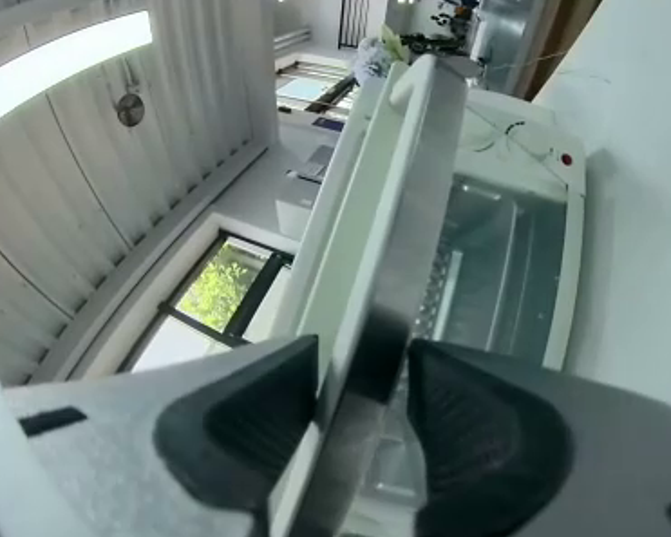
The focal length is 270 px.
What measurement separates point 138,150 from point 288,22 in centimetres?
549.2

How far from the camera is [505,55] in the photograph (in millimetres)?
1784

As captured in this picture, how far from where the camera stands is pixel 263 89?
2.566 metres

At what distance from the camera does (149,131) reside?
5.855 feet

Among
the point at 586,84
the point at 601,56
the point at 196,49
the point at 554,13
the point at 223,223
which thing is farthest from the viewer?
the point at 223,223

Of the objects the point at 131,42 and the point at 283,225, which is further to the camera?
the point at 283,225

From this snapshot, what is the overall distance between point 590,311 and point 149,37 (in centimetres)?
205.5

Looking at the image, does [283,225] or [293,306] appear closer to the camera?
[293,306]

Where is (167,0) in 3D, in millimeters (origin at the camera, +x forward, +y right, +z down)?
(1261, -1327, -1860)

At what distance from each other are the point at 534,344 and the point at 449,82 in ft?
0.789

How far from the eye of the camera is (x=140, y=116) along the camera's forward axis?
1299mm

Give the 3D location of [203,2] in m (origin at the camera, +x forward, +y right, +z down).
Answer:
(1.515, -1.189, -2.117)

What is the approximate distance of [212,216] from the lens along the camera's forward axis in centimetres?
255.9

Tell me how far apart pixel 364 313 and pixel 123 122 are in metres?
1.851

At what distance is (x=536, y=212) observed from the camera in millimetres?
229

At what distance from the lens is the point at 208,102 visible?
87.08 inches

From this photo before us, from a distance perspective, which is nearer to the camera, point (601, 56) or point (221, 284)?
point (601, 56)

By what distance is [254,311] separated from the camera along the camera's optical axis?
2.298 m

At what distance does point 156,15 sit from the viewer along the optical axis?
4.169 ft

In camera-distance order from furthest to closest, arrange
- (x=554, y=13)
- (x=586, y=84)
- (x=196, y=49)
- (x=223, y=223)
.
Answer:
(x=223, y=223), (x=196, y=49), (x=554, y=13), (x=586, y=84)

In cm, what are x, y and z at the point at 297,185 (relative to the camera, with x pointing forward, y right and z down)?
(214.6, -31.7, -66.4)

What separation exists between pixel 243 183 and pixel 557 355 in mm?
3014

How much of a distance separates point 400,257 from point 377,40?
402 mm
